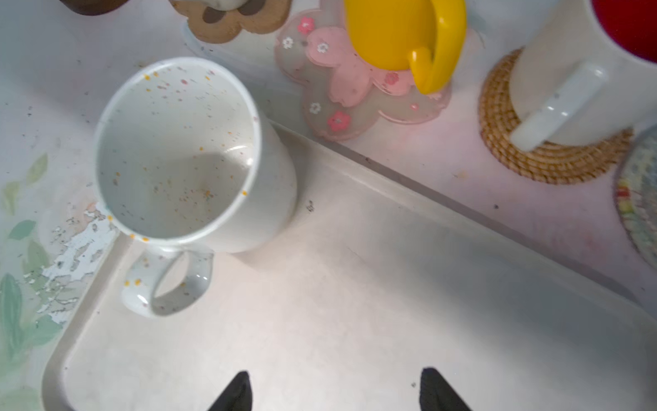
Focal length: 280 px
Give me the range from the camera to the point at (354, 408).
19.1 cm
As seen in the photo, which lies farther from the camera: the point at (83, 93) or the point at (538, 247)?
The point at (83, 93)
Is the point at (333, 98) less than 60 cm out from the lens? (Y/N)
Y
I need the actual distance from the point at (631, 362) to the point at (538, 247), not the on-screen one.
8.6 cm
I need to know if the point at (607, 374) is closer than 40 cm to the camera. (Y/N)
Y
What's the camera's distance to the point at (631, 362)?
17.8 cm
